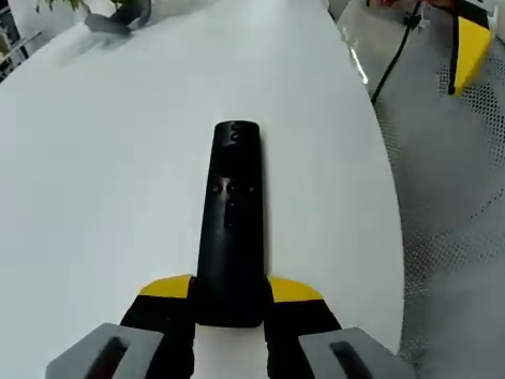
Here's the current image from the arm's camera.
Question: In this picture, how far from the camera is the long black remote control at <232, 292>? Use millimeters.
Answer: ~99mm

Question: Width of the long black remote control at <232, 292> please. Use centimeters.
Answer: ~3.6cm

